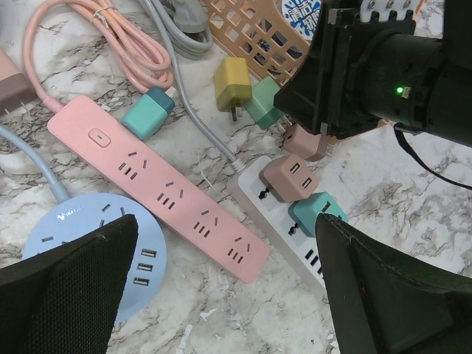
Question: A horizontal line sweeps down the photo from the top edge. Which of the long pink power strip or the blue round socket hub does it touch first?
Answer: the long pink power strip

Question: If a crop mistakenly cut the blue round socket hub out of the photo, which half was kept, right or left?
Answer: right

